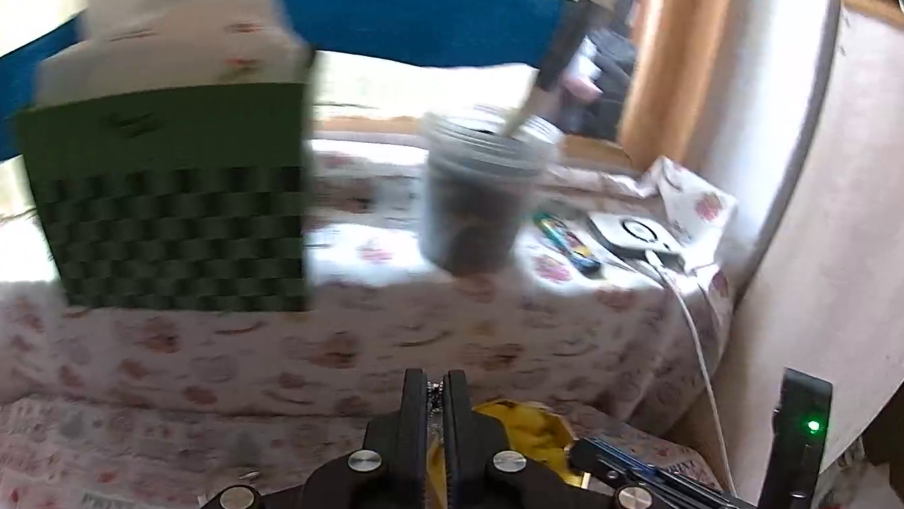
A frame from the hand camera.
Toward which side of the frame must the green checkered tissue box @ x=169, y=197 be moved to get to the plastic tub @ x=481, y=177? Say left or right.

Right

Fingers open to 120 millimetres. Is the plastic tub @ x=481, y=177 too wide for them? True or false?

False

